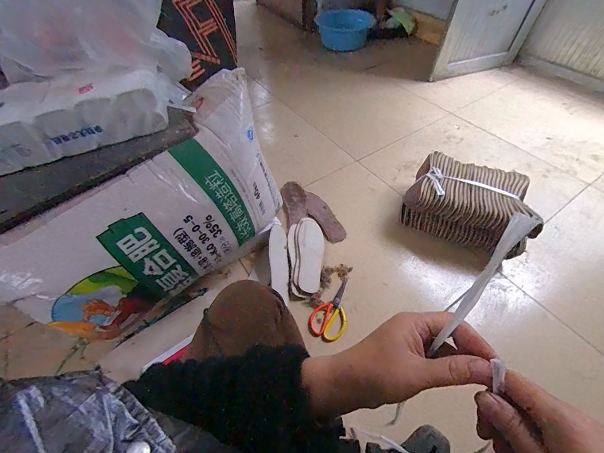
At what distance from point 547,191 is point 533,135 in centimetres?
37.5

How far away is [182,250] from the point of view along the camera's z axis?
1.886ft

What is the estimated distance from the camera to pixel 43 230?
515mm

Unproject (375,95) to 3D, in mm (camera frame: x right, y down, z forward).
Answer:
(406, -721, 1506)

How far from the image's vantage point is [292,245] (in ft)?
2.805

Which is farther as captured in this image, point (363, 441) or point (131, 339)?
point (131, 339)

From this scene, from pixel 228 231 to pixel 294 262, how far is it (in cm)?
25.1

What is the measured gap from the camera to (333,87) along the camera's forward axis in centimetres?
163.3

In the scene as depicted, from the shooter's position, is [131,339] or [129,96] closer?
[129,96]

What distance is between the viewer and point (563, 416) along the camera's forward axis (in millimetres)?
179

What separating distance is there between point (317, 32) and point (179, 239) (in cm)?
208.4

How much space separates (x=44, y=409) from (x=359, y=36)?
93.25 inches

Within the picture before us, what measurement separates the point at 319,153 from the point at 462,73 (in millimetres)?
1084

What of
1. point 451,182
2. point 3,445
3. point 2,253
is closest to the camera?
point 3,445

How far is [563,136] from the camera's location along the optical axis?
1.215 metres

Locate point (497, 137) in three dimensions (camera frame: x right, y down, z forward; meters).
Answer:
(0.878, -0.402, 1.231)

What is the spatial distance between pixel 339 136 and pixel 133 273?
1.036 metres

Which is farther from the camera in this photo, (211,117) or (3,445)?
(211,117)

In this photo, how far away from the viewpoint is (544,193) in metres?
1.009

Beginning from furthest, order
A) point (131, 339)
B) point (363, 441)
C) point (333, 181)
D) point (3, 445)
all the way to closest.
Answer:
1. point (333, 181)
2. point (131, 339)
3. point (363, 441)
4. point (3, 445)

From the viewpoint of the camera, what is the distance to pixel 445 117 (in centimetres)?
135.1

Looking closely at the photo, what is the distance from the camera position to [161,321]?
0.735 metres

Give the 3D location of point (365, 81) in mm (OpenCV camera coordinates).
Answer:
(375, -862, 1625)
